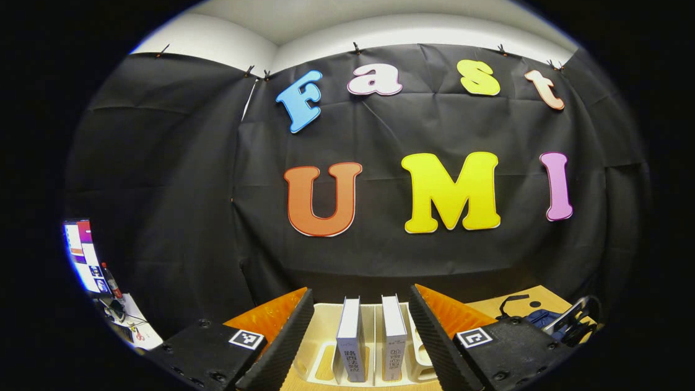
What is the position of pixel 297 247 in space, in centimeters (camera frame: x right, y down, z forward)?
(-17.1, 19.7, 62.9)

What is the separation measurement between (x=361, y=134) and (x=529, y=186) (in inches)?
24.09

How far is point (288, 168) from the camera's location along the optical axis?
68.4cm

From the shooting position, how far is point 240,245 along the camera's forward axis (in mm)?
684

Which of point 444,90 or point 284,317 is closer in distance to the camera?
point 284,317

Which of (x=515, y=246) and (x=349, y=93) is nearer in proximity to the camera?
(x=515, y=246)

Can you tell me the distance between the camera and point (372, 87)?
63.5cm

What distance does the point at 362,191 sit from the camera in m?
0.588

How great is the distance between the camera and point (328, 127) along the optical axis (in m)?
0.664

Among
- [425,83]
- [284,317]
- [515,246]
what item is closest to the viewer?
[284,317]

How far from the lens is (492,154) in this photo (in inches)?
19.27

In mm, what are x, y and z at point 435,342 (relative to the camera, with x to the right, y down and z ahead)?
(46, 89, 69)

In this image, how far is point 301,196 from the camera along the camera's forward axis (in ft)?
2.105

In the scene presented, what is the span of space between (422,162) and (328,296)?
1.944ft

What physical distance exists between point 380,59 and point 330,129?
0.456 metres

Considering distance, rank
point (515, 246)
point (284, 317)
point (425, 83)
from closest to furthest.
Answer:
point (284, 317), point (515, 246), point (425, 83)

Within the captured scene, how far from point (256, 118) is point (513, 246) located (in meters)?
1.168

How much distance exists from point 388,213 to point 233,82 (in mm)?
1028

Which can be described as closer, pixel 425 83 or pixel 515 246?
pixel 515 246

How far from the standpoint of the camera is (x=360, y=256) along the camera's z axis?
1.891 ft

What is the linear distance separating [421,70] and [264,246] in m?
0.984

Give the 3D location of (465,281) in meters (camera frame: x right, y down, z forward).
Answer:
(0.381, 0.313, 0.498)

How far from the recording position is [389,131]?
0.586 metres
